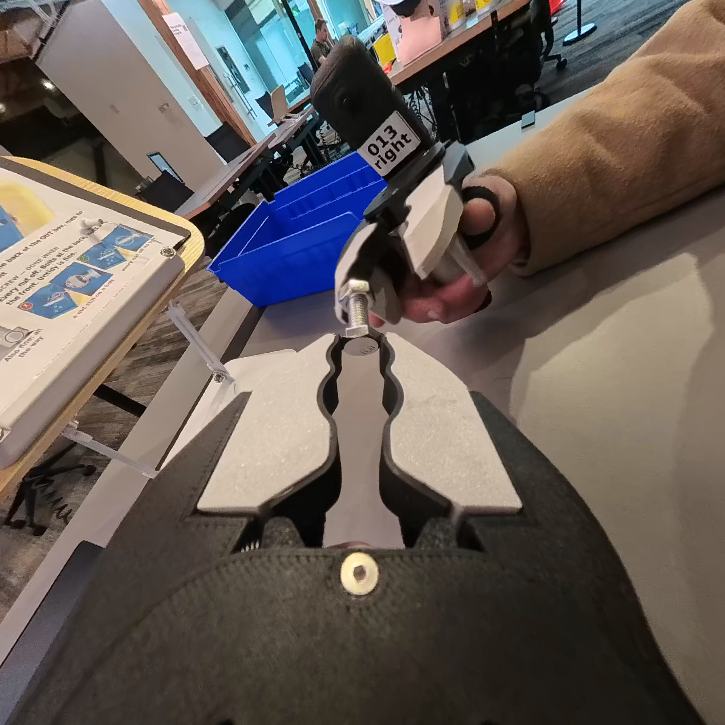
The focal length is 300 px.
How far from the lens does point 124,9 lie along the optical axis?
14.724 ft

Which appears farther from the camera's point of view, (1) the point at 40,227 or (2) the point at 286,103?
(2) the point at 286,103

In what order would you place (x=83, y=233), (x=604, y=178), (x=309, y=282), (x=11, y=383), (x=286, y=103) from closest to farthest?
(x=11, y=383), (x=604, y=178), (x=83, y=233), (x=309, y=282), (x=286, y=103)

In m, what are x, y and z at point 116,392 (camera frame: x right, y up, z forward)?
(-1.357, -0.165, 1.675)

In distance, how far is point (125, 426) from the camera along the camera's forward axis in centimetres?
228.8

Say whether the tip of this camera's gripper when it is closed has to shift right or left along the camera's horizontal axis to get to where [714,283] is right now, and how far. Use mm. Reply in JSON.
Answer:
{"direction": "right", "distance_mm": 246}

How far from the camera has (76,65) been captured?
484.5 cm

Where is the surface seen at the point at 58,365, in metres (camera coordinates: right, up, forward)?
(-0.213, -0.002, 0.213)

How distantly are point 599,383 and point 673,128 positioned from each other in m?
0.198

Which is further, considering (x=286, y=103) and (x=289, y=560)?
(x=286, y=103)

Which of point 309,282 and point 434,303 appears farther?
point 309,282

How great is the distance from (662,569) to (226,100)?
16.436 ft

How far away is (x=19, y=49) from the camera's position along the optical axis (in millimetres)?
4601

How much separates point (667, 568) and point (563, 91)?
122.88 inches

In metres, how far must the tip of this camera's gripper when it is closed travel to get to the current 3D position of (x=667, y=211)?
0.320

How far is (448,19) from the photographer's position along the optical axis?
1252 millimetres

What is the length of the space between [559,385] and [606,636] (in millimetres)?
206

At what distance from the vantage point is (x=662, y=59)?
0.226m

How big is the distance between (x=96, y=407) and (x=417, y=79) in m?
3.515

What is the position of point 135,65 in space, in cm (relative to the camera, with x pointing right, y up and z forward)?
(-356.3, 467.2, 477.9)

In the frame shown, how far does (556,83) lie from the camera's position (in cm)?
228.9

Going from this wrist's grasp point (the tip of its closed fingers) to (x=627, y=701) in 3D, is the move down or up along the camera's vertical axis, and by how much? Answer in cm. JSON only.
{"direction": "down", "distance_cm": 5.2}

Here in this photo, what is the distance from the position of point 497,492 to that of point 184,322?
1.201 ft

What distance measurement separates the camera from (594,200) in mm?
251

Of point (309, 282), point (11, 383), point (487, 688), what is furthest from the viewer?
point (309, 282)

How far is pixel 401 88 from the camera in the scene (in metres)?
1.356

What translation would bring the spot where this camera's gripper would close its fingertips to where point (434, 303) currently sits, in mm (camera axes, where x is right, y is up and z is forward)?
(53, 32, 79)
